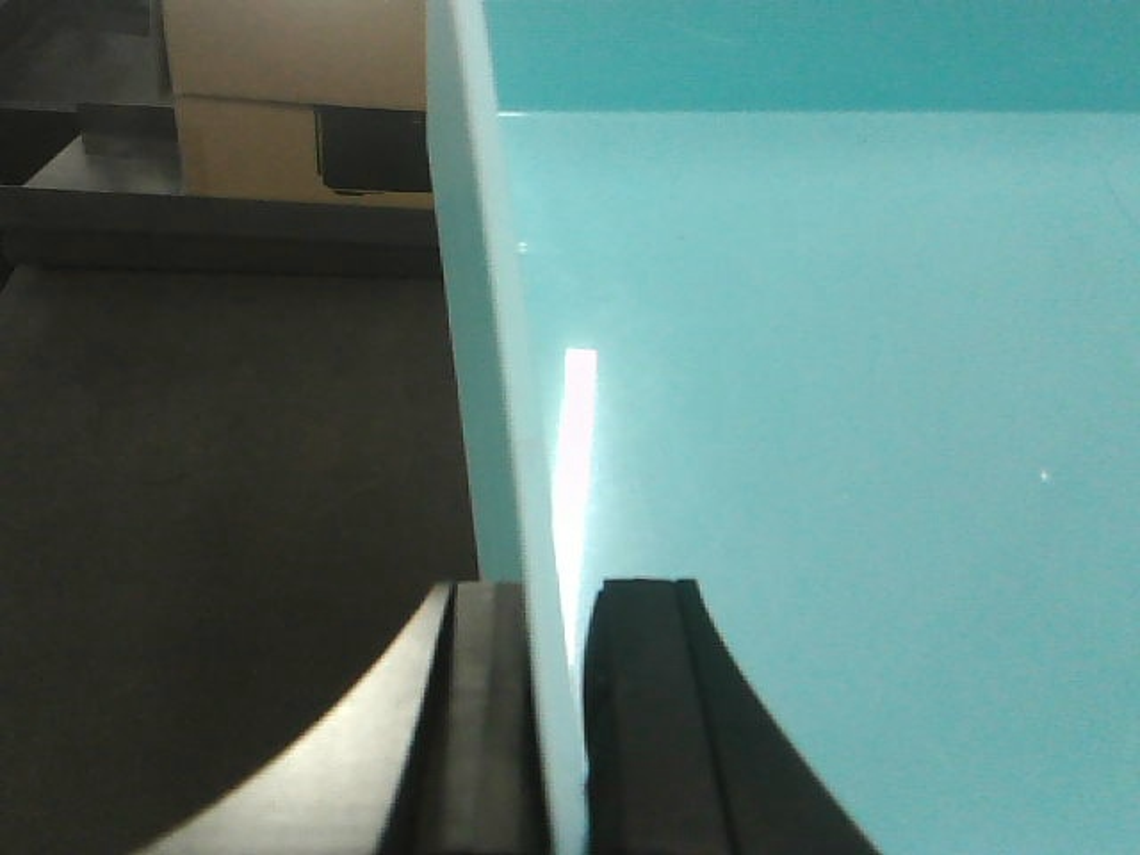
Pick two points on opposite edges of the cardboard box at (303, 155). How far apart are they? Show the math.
True size: about 8.3 cm
Opposite edges: (301, 200), (307, 105)
Size in the image = sqrt((307 - 301)^2 + (200 - 105)^2) = 95 px
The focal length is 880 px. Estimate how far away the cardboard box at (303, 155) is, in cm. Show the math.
Distance from the camera = focal length * true size / size in the image = 880 * 8.3 / 95 = 76.9 cm
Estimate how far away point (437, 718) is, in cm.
8.9
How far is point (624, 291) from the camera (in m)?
0.228
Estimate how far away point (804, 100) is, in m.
0.259
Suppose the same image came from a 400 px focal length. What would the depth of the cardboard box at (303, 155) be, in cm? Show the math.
Distance from the camera = focal length * true size / size in the image = 400 * 8.3 / 95 = 34.9 cm
